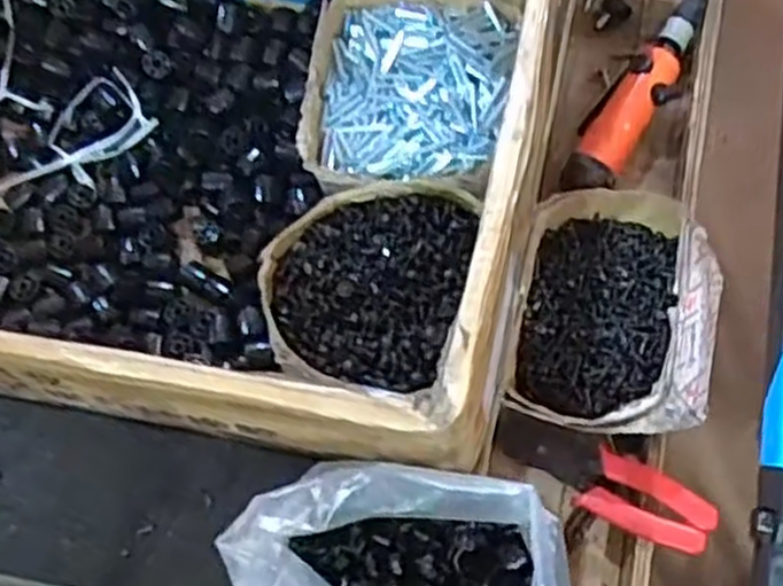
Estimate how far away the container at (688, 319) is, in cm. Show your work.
Opposite edges: (613, 189), (613, 434)
Physical span ≈ 17.2 cm
Apparent span = 434 - 189 = 245 px
Focal length ≈ 910 px
Distance from the camera = focal length · physical span / apparent span = 910 · 17.2 / 245 = 63.9 cm
